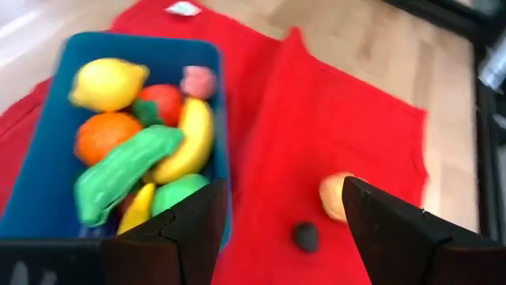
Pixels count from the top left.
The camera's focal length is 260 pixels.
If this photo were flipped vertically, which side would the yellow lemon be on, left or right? left
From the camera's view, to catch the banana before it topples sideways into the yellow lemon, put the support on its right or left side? left
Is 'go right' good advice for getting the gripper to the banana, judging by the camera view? no
